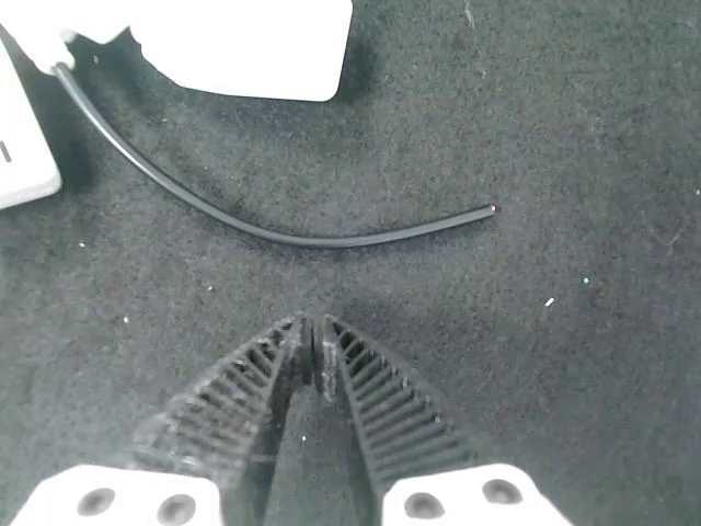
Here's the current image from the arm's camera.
From the lens, the surface at x=322, y=475 is about 13.4 centimetres away.
Measured from the camera, the surface at x=389, y=31 is 14.1 centimetres away.
From the look of it, the surface at x=589, y=395 is 13.6 centimetres from the camera.
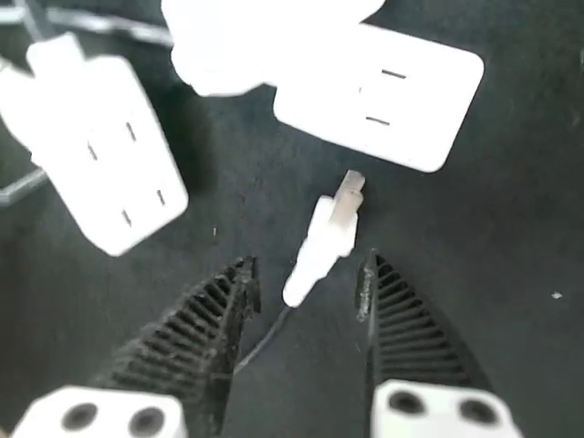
From the lens, the surface at x=341, y=177 is about 13.9 centimetres away.
Measured from the camera, the surface at x=559, y=342 is 16.2 centimetres away.
From the look of it, the surface at x=60, y=323 is 17.0 centimetres from the camera.
